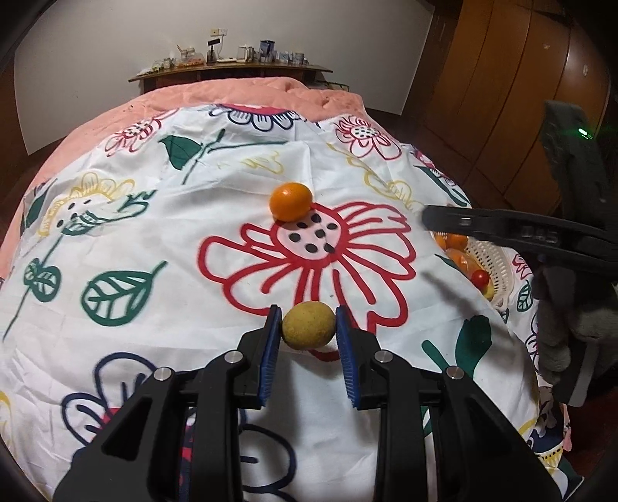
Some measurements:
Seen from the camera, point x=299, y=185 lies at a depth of 23.0 centimetres.
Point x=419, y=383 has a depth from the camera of 6.9 centimetres.
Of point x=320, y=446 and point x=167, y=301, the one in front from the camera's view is point x=320, y=446.
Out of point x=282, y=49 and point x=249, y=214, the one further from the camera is point x=282, y=49.
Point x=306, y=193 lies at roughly 22.7 centimetres from the camera.
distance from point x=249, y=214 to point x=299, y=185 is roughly 5.7 centimetres
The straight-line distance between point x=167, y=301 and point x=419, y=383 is 14.2 centimetres.
